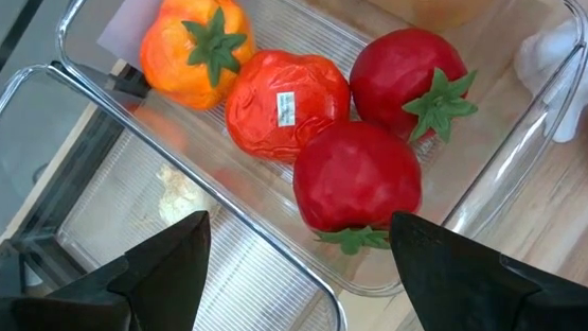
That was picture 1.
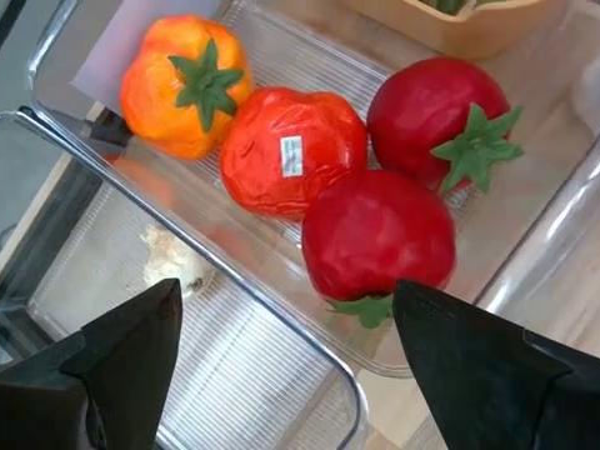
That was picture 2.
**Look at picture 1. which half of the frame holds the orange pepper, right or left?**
left

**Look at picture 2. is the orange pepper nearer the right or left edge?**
left

